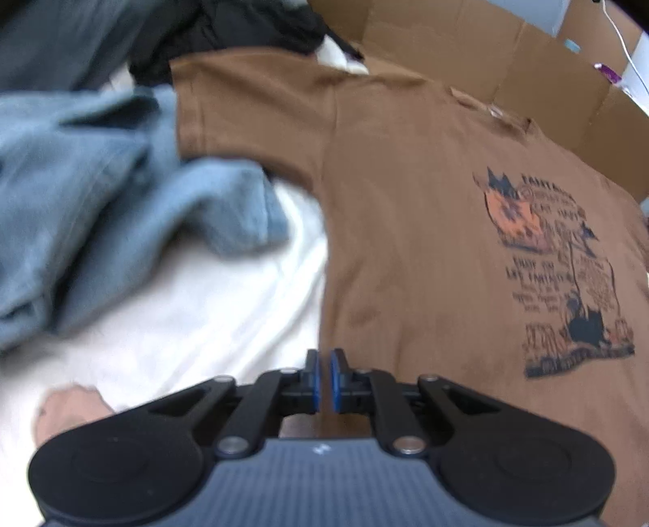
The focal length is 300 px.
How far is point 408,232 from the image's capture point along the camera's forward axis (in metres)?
0.223

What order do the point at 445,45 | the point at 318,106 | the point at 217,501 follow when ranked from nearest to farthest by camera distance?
the point at 217,501, the point at 318,106, the point at 445,45

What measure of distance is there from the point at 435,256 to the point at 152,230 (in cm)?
19.4

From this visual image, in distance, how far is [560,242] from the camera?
253mm

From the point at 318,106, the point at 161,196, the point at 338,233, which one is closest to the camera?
the point at 161,196

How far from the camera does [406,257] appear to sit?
21.3 centimetres

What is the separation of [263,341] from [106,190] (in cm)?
12.5

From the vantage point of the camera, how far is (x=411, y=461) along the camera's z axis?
53 mm

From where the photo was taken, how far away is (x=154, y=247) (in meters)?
0.153

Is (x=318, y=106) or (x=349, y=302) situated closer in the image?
(x=349, y=302)

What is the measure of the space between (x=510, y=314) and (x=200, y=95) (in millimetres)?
329

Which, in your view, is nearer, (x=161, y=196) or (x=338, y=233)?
(x=161, y=196)

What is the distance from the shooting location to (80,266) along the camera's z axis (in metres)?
0.139

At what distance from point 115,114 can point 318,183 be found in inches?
6.78

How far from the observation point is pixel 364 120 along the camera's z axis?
0.916 ft

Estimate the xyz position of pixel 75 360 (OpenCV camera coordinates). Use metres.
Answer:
(-0.167, 0.050, 0.149)

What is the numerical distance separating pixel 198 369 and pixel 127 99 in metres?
0.202

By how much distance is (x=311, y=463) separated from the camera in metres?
0.054

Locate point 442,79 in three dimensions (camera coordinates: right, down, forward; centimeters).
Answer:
(23.1, -39.8, 44.9)

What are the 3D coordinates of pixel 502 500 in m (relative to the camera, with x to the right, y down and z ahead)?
(0.032, 0.039, 0.037)

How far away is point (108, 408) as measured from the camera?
0.142m

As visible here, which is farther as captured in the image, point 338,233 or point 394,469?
point 338,233

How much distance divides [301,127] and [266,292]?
16.1 cm
